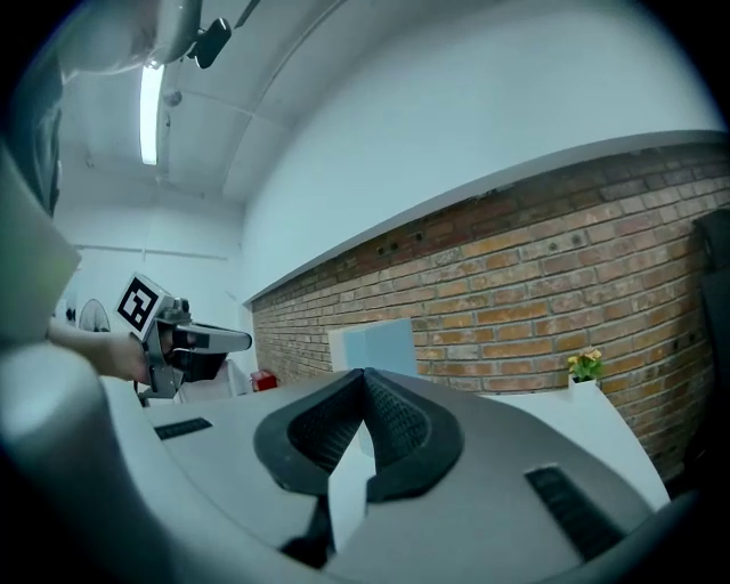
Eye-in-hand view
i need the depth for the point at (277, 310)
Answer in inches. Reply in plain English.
Maybe 62.5 inches.

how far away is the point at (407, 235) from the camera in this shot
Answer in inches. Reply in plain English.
Approximately 27.9 inches.

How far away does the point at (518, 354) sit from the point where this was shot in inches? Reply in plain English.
Close to 16.5 inches.

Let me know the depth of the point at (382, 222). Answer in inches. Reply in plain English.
24.9 inches from the camera.

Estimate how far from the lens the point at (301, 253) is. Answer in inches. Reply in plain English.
That's 39.8 inches.

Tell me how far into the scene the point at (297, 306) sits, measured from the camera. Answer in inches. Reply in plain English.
51.8 inches.

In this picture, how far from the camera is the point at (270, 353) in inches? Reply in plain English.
Close to 67.5 inches.

